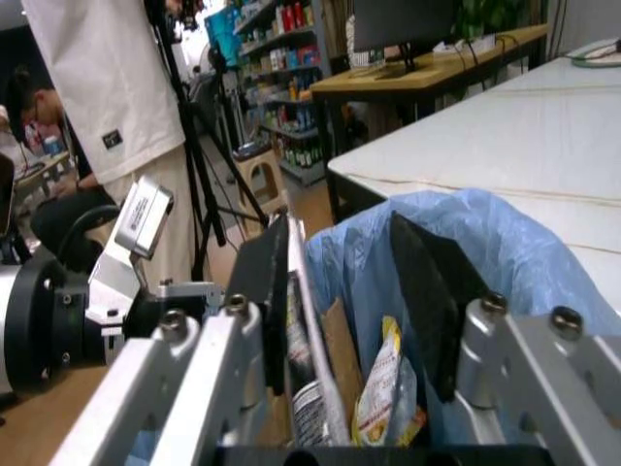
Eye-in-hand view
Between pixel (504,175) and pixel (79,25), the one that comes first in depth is pixel (504,175).
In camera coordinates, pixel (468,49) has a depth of 135.5 centimetres.
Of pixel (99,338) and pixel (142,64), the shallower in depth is pixel (99,338).
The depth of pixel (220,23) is 444.2 centimetres.
